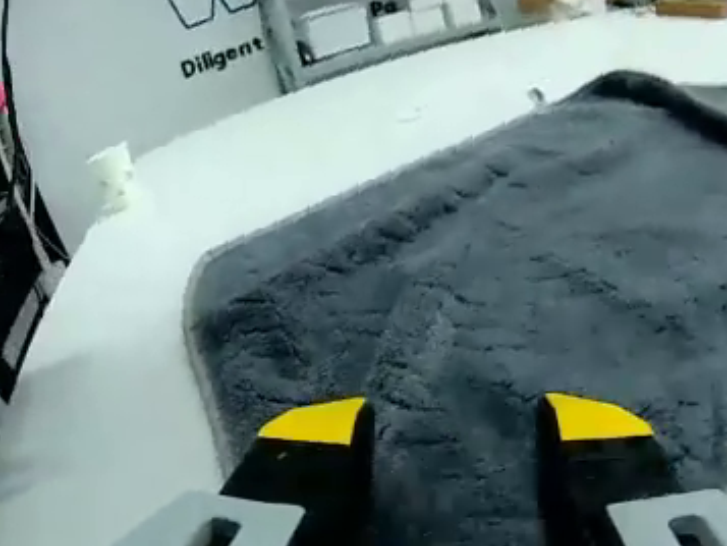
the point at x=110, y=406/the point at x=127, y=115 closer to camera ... The point at x=110, y=406
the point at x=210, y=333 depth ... 23 centimeters
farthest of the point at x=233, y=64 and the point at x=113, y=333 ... The point at x=233, y=64
